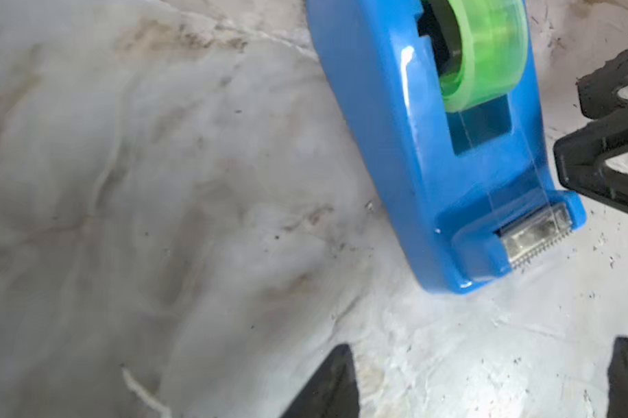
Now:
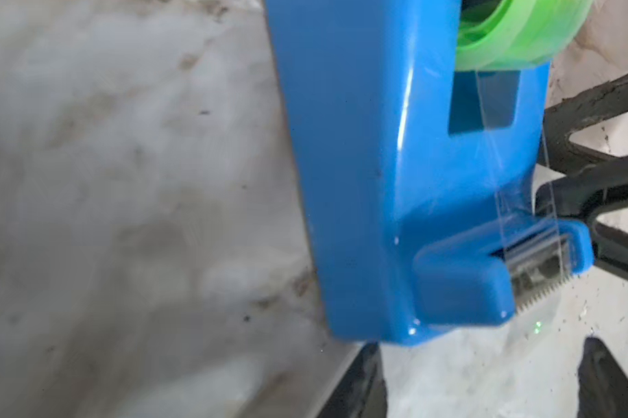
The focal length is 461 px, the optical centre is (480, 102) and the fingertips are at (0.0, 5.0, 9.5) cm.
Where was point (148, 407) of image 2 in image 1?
[221, 285]
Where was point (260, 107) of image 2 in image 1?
[274, 103]
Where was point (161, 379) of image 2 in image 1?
[226, 270]
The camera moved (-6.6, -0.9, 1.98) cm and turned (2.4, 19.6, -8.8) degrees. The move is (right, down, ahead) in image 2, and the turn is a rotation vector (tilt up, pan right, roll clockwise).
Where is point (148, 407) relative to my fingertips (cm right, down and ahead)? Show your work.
In image 1: (221, 285)
Lens distortion: small
Without the rotation = (221, 285) rotated by (-2.4, -19.6, 8.8) degrees = (-100, 304)
Parallax in x = -100 − 148 = -248 px
Pixels from centre = -100 − 480 = -580 px
Depth = (focal length × move right − pixels from centre × move ahead) / parallax = (461 × (-6.6) − (-580) × 1.98) / (-248) = (-3042.6 − (-1148.4)) / (-248) = -1894.2 / (-248) = 7.6 cm
Right of the camera ≈ -5.5 cm
Down from the camera ≈ 4.7 cm
From the fingertips = (right, down, depth) − fingertips = (-5.5, 4.7, 7.6) − (0.0, 5.0, 9.5) = (-5.5, -0.3, -1.9) cm
Would closing now pinch that exact spot? no
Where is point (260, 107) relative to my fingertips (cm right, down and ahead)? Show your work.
In image 1: (274, 103)
Lens distortion: small
Without the rotation = (274, 103) rotated by (-2.4, -19.6, 8.8) degrees = (42, 71)
Parallax in x = 42 − 260 = -218 px
Pixels from centre = 42 − 480 = -438 px
Depth = (focal length × move right − pixels from centre × move ahead) / parallax = (461 × (-6.6) − (-438) × 1.98) / (-218) = (-3042.6 − (-867.24)) / (-218) = -2175.36 / (-218) = 10.0 cm
Right of the camera = (x − centre x) × depth / focal length = (260 − 480) × 10.0 / 461 = -4.8 cm
Down from the camera = (y − centre y) × depth / focal length = (107 − 102) × 10.0 / 461 = 0.1 cm
From the fingertips = (right, down, depth) − fingertips = (-4.8, 0.1, 10.0) − (0.0, 5.0, 9.5) = (-4.8, -4.9, 0.5) cm
Would closing now pinch that exact spot? no
